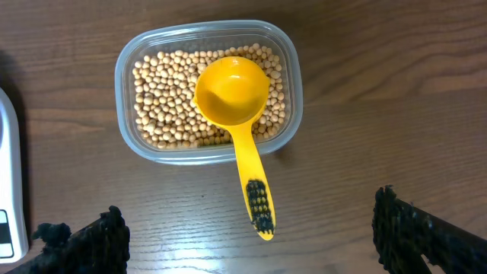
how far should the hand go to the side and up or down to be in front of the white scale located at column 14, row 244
Go 24.9 centimeters left and 14.9 centimeters down.
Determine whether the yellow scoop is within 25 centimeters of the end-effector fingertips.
yes
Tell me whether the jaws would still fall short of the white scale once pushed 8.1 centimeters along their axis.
yes
